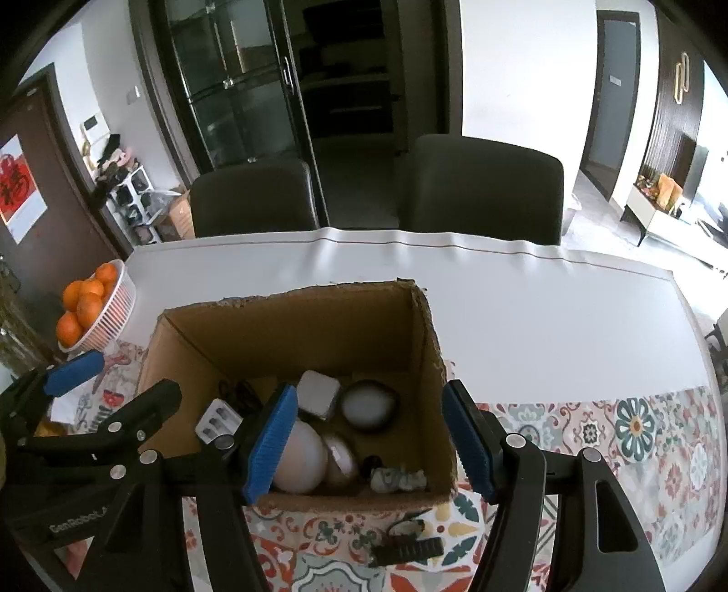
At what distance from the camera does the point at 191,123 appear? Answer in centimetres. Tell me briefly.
The point at 191,123 sits 108.6 cm from the camera.
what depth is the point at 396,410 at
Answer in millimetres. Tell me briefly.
The distance from the camera to the point at 396,410 is 269 mm.
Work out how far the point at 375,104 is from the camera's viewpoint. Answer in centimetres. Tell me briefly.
The point at 375,104 is at a depth of 222.2 cm.
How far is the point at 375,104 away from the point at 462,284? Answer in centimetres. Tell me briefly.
Straight-line distance, the point at 375,104 to the point at 462,284: 273.8 cm.
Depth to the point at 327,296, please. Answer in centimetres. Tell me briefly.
The distance between the lens and the point at 327,296 is 20.4 cm.
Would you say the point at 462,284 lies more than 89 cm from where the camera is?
no
